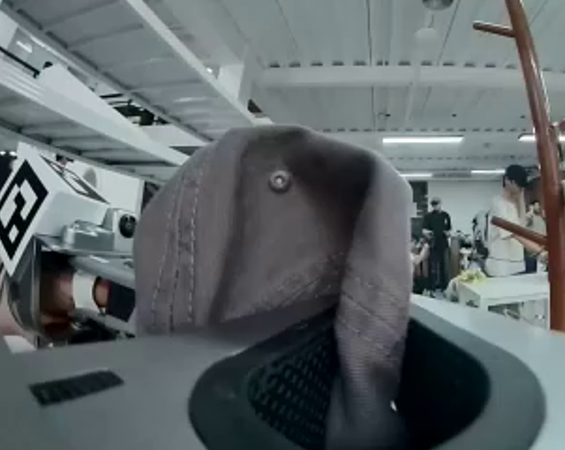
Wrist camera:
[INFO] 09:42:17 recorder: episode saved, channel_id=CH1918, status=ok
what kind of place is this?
Large indoor workshop or lab

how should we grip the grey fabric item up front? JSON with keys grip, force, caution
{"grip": "pinch a fold of the fabric", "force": "light", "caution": "soft and deformable, avoid crushing its shape"}

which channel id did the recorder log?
The recorder logged channel id CH1918.

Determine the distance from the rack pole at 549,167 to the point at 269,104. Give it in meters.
3.65

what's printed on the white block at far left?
Black-and-white square marker pattern

